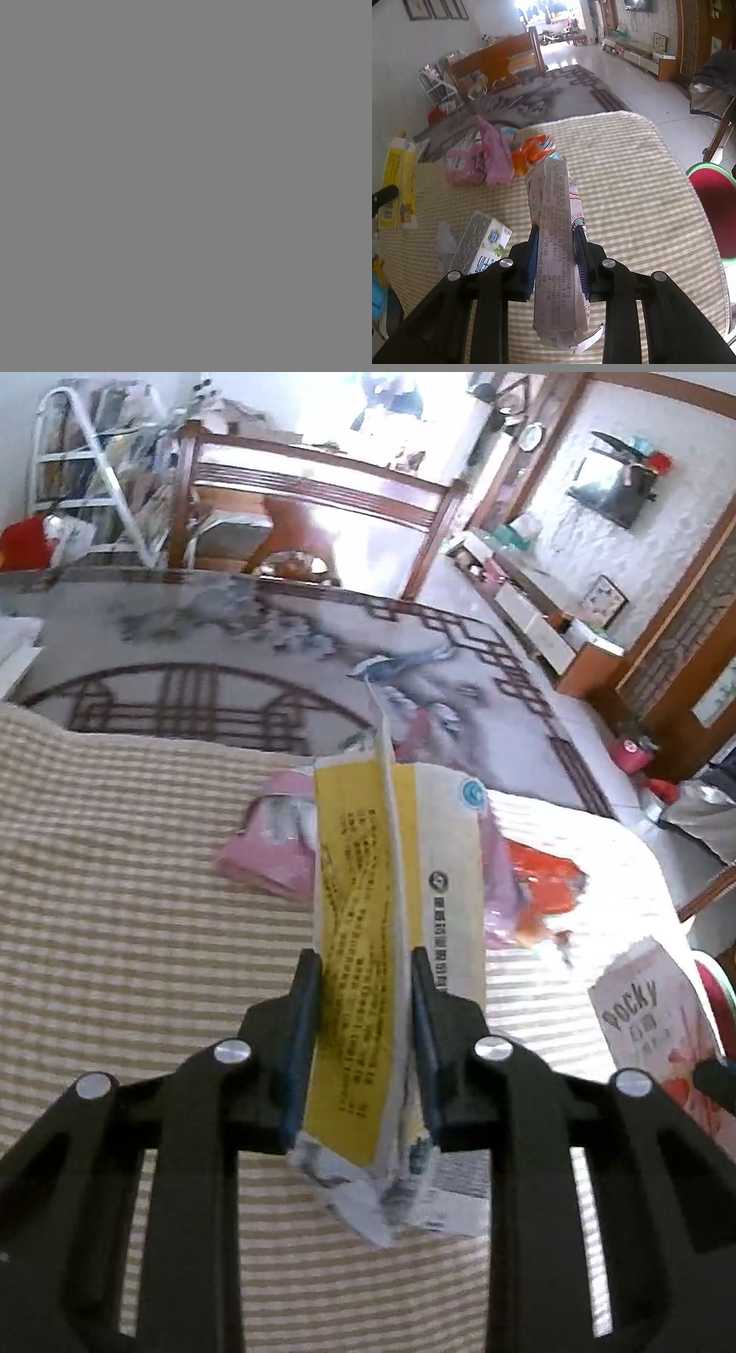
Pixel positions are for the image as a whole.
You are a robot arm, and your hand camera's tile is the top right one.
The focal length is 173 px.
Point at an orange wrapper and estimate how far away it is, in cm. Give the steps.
Position in the image: (533, 151)
Edges: (513, 167), (549, 138)
Apparent size = √((549 - 513)² + (167 - 138)²) = 46 px
Real size ≈ 7.1 cm
Depth = focal length · real size / apparent size = 173 · 7.1 / 46 = 26.7 cm
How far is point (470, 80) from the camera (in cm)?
57.8
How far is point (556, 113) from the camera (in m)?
0.387
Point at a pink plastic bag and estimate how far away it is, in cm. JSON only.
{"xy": [482, 162], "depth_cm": 27.7}
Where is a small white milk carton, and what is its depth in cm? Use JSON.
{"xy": [482, 243], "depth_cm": 18.8}
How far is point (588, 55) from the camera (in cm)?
274.6
